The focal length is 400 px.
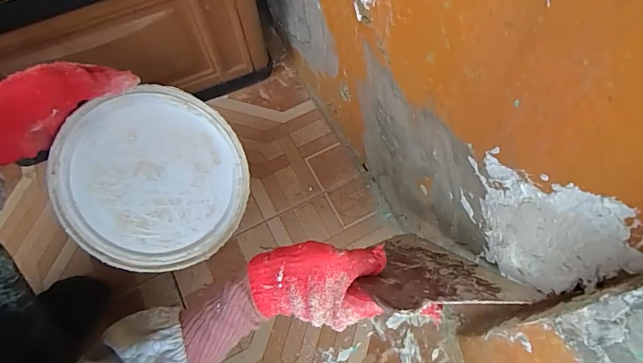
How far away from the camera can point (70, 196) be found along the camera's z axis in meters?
0.35

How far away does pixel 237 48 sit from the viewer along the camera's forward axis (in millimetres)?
593

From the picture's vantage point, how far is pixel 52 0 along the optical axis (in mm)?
432

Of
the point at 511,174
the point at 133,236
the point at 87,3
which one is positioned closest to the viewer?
the point at 511,174

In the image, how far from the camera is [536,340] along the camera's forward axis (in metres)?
0.29

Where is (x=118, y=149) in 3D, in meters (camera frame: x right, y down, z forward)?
(-0.194, -0.030, 0.382)

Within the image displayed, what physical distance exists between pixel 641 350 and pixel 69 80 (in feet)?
1.45

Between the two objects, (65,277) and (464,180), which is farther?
(65,277)

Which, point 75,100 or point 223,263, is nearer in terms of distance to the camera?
point 75,100

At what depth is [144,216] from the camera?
384 mm

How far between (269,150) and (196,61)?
6.59 inches

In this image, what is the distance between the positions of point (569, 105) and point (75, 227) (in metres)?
0.38

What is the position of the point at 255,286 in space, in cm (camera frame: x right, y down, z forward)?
(-5.7, 9.1, 34.5)

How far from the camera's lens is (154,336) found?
337mm

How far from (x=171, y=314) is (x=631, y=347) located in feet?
1.10

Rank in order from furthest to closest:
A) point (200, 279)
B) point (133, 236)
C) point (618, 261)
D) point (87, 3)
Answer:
point (200, 279)
point (87, 3)
point (133, 236)
point (618, 261)

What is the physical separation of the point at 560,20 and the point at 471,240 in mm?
227

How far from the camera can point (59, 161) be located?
350 millimetres

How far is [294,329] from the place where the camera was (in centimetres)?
51.5

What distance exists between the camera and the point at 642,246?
20.7 centimetres

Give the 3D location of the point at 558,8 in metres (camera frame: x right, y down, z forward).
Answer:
(0.114, -0.083, 0.192)

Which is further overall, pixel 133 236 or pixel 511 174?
pixel 133 236

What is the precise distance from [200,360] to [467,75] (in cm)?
31.0
